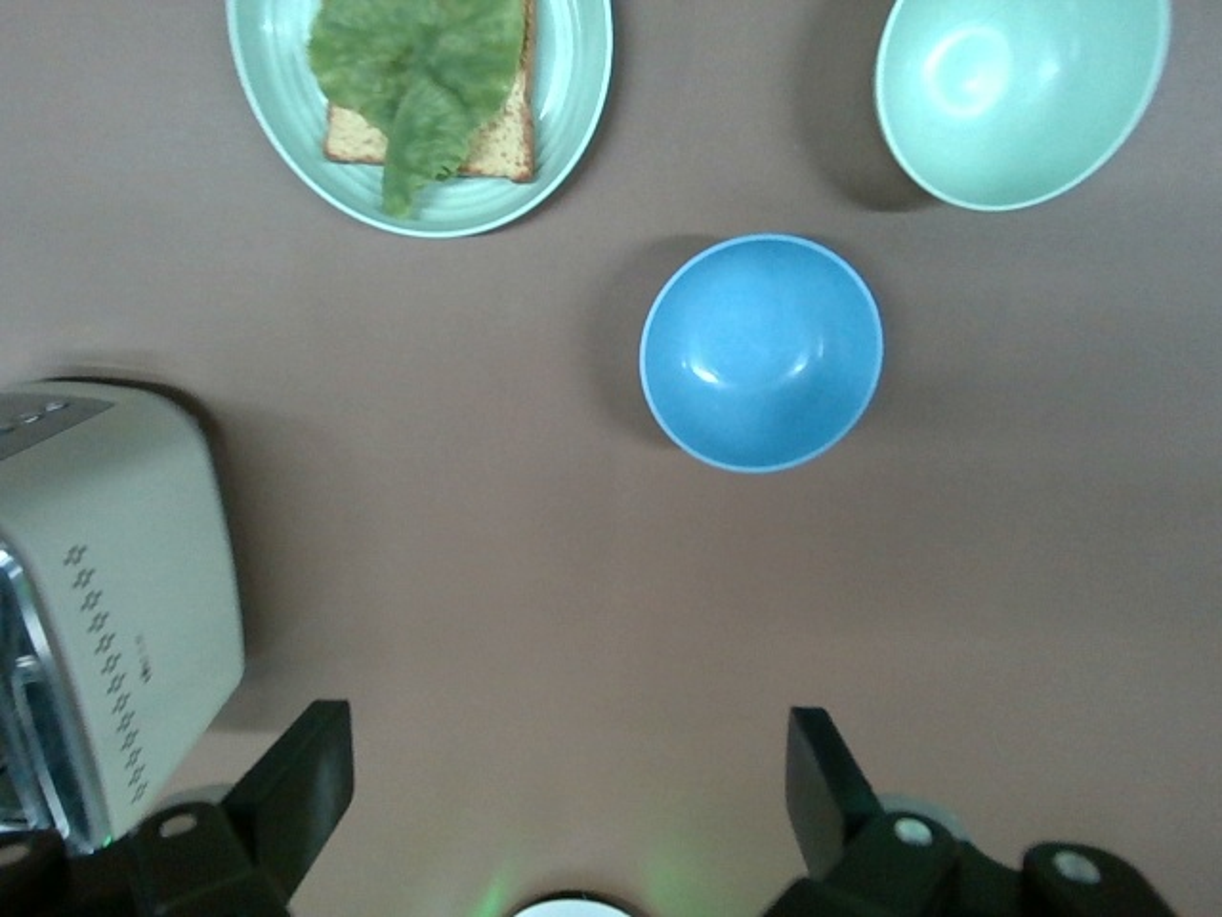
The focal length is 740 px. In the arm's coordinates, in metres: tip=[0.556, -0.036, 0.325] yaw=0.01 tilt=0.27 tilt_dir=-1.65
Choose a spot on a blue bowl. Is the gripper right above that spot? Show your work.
Blue bowl: at (760, 342)
Spot straight below the gripper: (612, 380)
Error right in the picture: about 0.092 m
Error up in the picture: about 0.027 m
Picture right, in the arm's axes = (cos(yaw), sin(yaw)) = (cos(0.01), sin(0.01)) = (1.000, 0.010)
Picture up, in the arm's axes = (-sin(yaw), cos(yaw)) = (-0.010, 1.000)
Move = error right * picture right + error up * picture up = 0.092 * (1.000, 0.010) + 0.027 * (-0.010, 1.000) = (0.092, 0.028) m
Goal = tip + move = (0.556, -0.036) + (0.092, 0.028) = (0.648, -0.008) m
Length of the move = sqrt(0.092^2 + 0.028^2) = 0.096 m
Lined up (within 0.02 m)? 0.096 >= 0.02, so no
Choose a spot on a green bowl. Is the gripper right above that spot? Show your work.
Green bowl: at (1007, 100)
Spot straight below the gripper: (612, 380)
Error right in the picture: about 0.219 m
Error up in the picture: about 0.160 m
Picture right, in the arm's axes = (cos(yaw), sin(yaw)) = (cos(0.01), sin(0.01)) = (1.000, 0.010)
Picture up, in the arm's axes = (-sin(yaw), cos(yaw)) = (-0.010, 1.000)
Move = error right * picture right + error up * picture up = 0.219 * (1.000, 0.010) + 0.160 * (-0.010, 1.000) = (0.217, 0.162) m
Goal = tip + move = (0.556, -0.036) + (0.217, 0.162) = (0.773, 0.126) m
Length of the move = sqrt(0.217^2 + 0.162^2) = 0.271 m
Lined up (within 0.02 m)? 0.271 >= 0.02, so no
